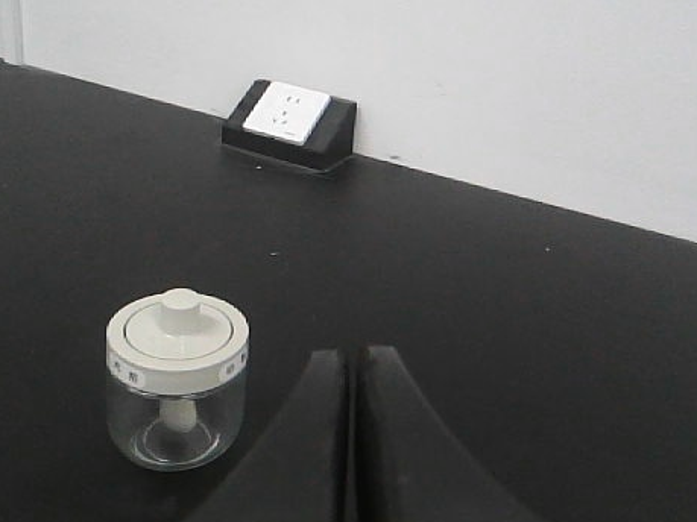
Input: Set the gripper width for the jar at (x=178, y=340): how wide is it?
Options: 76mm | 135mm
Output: 76mm
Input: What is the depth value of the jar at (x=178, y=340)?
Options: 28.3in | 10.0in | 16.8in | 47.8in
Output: 16.8in
